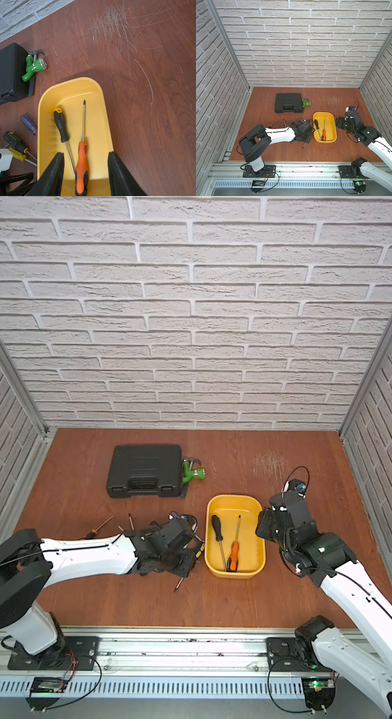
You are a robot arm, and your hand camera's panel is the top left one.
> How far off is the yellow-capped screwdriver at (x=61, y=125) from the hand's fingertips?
20.7 centimetres
